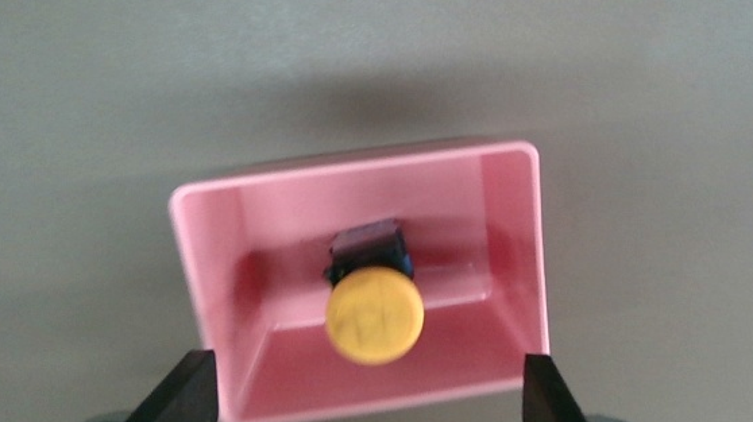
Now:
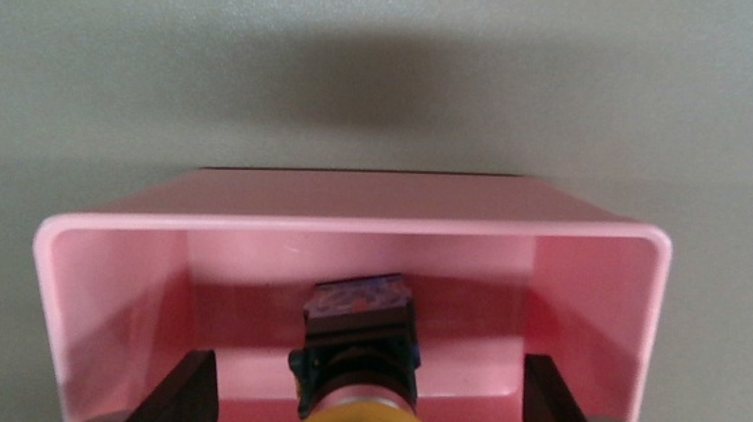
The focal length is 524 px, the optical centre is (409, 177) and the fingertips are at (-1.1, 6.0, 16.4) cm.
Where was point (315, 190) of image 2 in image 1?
[325, 159]
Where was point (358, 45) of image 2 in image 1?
[338, 67]
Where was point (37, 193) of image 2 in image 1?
[146, 199]
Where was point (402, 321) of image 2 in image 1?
[394, 240]
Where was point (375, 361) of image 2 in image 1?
[378, 262]
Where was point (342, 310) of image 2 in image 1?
[354, 241]
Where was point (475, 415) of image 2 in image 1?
[460, 312]
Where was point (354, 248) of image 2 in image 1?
[358, 199]
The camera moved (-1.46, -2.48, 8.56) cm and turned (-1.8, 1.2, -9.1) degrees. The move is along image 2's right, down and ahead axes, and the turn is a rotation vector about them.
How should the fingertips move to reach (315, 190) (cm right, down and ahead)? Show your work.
Same point in image 1: (325, 159)
Lens distortion: small
Corrected for the turn = (325, 159) rotated by (1.8, -1.2, 9.1) degrees = (319, 128)
Parallax in y = 128 - 190 = -62 px
Pixels from centre = 128 - 177 = -49 px
Depth = (focal length * move down - pixels from centre * move ahead) / parallax = (524 * (-2.48) - (-49) * 8.56) / (-62) = (-1299.52 - (-419.44)) / (-62) = -880.08 / (-62) = 14.2 cm
Right of the camera = (x - centre x) * depth / focal length = (315 - 409) * 14.2 / 524 = -2.5 cm
Down from the camera = (y - centre y) * depth / focal length = (190 - 177) * 14.2 / 524 = 0.4 cm
Offset = (right, down, depth) - fingertips = (-2.5, 0.4, 14.2) - (-1.1, 6.0, 16.4) = (-1.4, -5.6, -2.2) cm
Would closing now pinch that exact spot? no
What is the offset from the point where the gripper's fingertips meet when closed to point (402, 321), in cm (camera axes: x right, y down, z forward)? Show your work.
Same point in image 1: (394, 240)
Lens distortion: small
Corrected for the turn = (394, 240) rotated by (1.8, -1.2, 9.1) degrees = (375, 219)
Parallax in y = 219 - 321 = -102 px
Pixels from centre = 219 - 177 = 42 px
Depth = (focal length * move down - pixels from centre * move ahead) / parallax = (524 * (-2.48) - 42 * 8.56) / (-102) = (-1299.52 - 359.52) / (-102) = -1659.04 / (-102) = 16.3 cm
Right of the camera = (x - centre x) * depth / focal length = (402 - 409) * 16.3 / 524 = -0.2 cm
Down from the camera = (y - centre y) * depth / focal length = (321 - 177) * 16.3 / 524 = 4.5 cm
Offset = (right, down, depth) - fingertips = (-0.2, 4.5, 16.3) - (-1.1, 6.0, 16.4) = (0.9, -1.5, -0.1) cm
Would closing now pinch that exact spot? maybe
